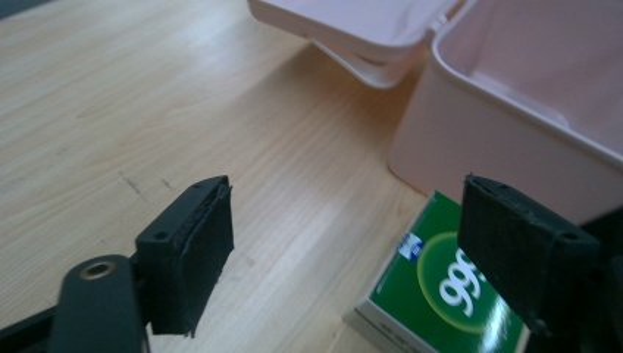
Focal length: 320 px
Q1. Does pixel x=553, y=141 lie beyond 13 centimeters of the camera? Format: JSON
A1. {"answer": true}

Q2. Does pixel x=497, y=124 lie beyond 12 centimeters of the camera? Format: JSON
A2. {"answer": true}

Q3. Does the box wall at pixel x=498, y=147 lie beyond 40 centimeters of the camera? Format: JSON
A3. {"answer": false}

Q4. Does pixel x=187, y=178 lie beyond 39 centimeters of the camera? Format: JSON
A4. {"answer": false}

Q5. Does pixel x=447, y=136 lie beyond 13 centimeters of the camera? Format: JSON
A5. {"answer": true}

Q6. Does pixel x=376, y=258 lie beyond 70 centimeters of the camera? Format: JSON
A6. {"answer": false}

